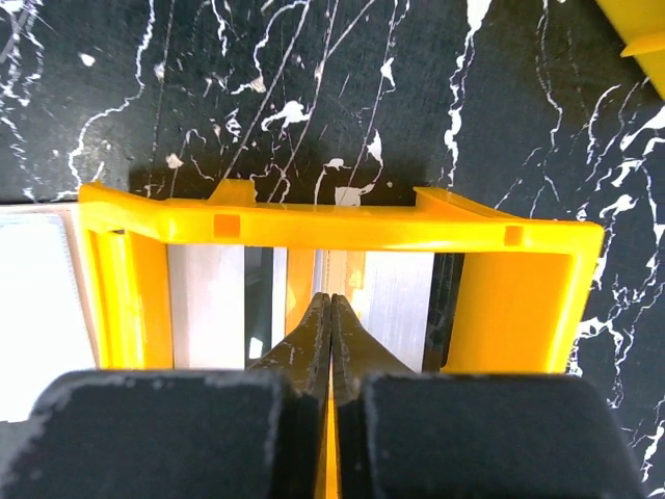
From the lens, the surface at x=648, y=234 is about 23.7 cm away.
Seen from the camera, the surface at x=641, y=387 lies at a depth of 27.5 cm.
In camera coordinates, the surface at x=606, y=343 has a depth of 25.7 cm.
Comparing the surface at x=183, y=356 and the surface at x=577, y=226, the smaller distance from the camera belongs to the surface at x=577, y=226.
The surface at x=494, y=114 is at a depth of 19.7 cm.
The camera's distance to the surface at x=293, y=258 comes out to 18.8 cm.
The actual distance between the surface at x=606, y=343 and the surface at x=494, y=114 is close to 16.8 cm.
